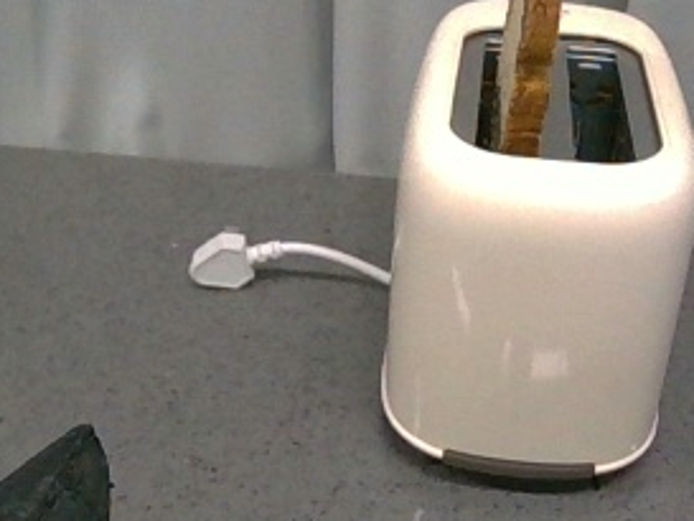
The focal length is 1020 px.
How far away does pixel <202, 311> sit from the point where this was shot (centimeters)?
The camera is 60.3 cm from pixel <202, 311>.
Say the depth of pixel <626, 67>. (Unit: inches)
About 20.0 in.
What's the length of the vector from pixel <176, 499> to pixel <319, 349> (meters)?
The distance is about 0.130 m.
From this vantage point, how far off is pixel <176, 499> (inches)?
18.7 in or so.
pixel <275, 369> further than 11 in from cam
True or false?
True.
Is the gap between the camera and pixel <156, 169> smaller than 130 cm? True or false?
True.
